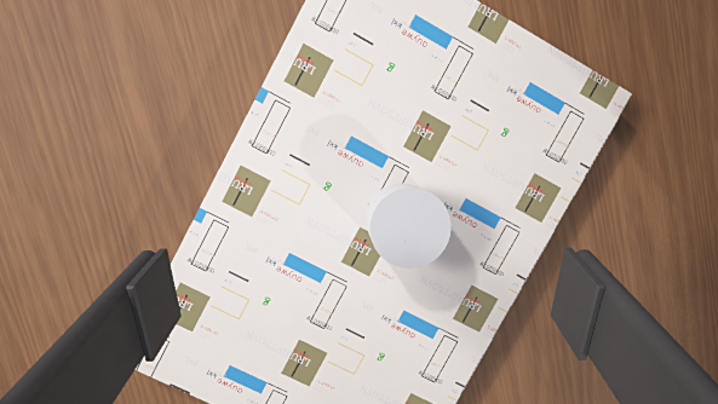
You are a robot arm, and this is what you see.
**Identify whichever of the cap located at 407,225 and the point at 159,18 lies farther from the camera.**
the point at 159,18

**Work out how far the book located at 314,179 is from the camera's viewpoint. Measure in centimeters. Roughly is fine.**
about 21 cm

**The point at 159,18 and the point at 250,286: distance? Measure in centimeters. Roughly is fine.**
about 14 cm

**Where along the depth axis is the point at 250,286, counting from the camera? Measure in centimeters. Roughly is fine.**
about 21 cm

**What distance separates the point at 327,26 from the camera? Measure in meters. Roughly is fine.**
about 0.20 m

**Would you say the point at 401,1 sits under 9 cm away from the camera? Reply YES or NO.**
NO

